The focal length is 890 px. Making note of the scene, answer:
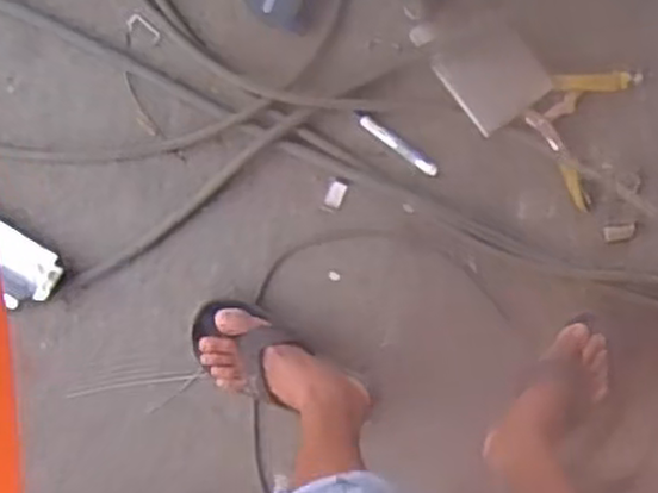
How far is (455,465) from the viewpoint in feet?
3.75

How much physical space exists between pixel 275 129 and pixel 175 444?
0.42m

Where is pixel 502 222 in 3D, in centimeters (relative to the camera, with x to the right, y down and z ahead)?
(21.6, -3.0, 109.3)

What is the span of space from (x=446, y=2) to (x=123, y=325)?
0.56 m

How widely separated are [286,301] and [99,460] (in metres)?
0.31

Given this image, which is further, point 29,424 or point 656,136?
point 29,424

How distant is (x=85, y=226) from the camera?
1.18 m

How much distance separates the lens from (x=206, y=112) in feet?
3.72

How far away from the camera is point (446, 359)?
1.13 m

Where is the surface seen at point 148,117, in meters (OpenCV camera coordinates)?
(-0.213, -0.157, 1.151)

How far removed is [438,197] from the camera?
109.9 centimetres

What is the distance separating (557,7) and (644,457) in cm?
59.0

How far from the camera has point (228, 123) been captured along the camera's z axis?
3.696 feet

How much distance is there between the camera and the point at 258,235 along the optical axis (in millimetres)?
1135

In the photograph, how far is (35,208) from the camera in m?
1.18

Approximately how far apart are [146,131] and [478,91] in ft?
1.34

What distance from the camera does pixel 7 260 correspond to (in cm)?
113.6

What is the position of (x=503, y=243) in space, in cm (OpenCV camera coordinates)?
(21.8, -0.4, 109.7)

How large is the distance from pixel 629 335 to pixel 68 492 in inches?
29.19
